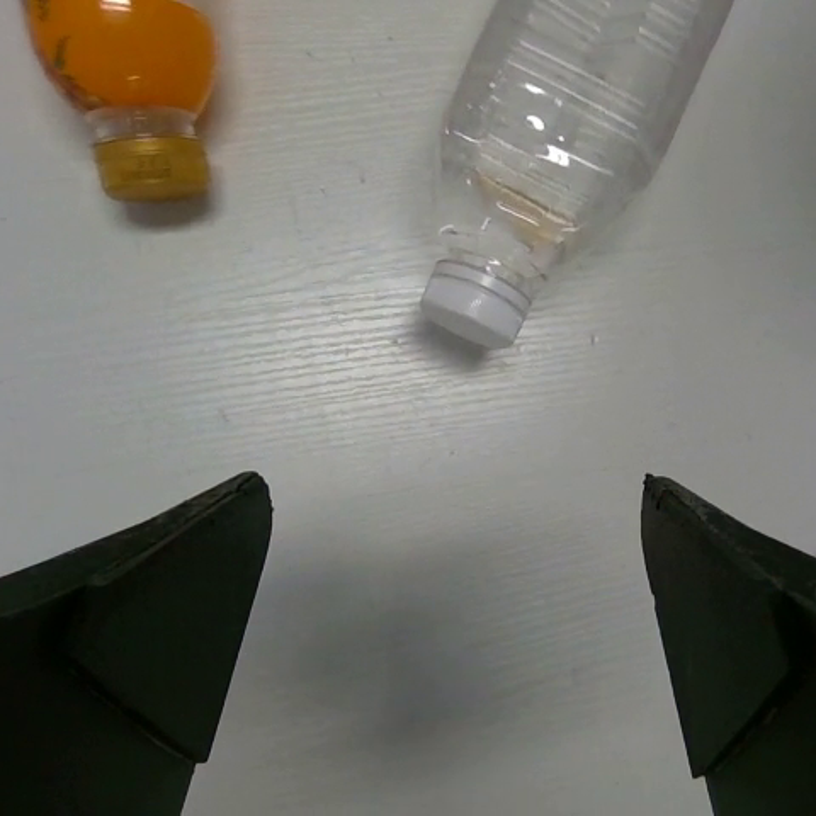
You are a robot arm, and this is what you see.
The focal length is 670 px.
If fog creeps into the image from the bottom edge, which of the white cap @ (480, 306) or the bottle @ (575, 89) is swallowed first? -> the white cap
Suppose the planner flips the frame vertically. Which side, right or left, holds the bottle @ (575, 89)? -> right
